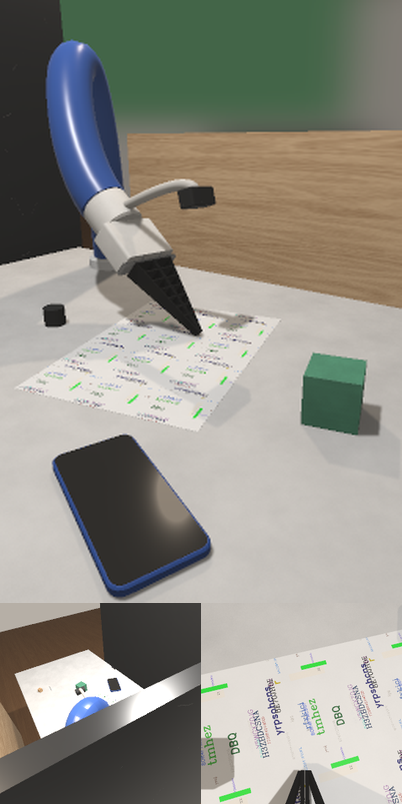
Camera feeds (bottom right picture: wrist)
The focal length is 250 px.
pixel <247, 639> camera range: 0.18 meters
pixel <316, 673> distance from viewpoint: 0.18 meters
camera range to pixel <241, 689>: 0.17 meters
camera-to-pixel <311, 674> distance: 0.18 meters
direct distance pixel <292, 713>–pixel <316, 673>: 0.03 meters
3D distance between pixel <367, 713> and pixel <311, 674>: 0.05 meters
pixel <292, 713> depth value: 0.17 meters
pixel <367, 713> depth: 0.17 meters
